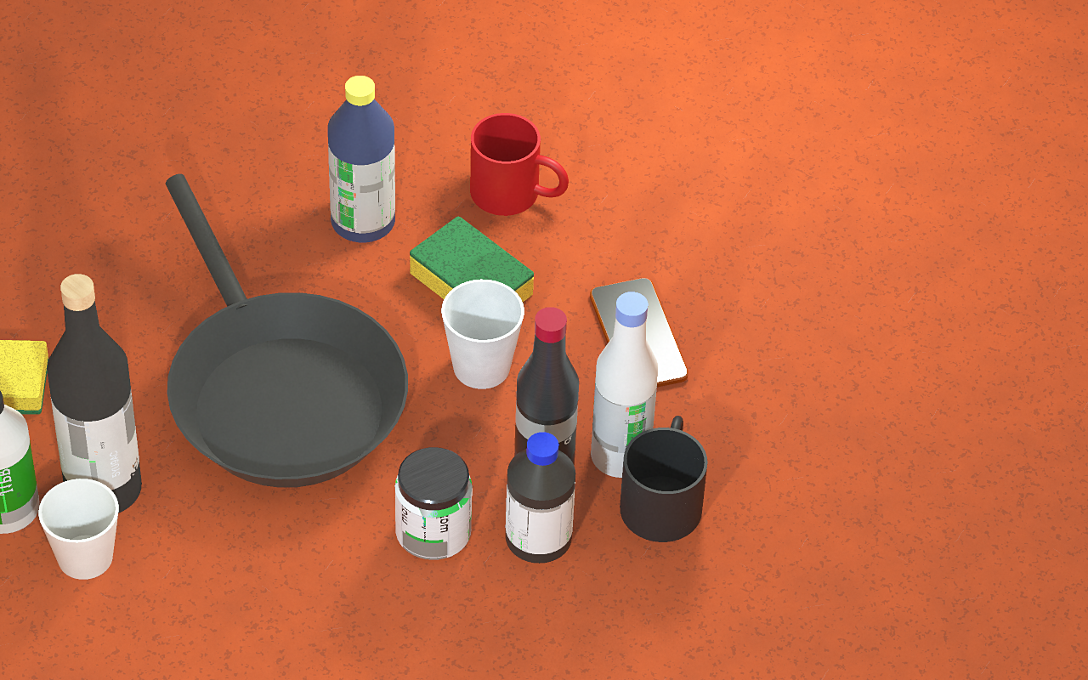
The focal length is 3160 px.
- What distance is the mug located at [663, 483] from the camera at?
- Approx. 3.13 metres
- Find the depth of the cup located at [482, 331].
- Approx. 3.23 metres
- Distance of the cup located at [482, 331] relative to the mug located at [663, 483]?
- Approx. 0.25 metres
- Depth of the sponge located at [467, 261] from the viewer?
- Approx. 3.27 metres
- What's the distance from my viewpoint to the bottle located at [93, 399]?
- Approx. 2.95 metres
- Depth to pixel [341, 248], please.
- Approx. 3.32 metres
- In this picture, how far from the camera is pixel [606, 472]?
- Approx. 3.14 metres
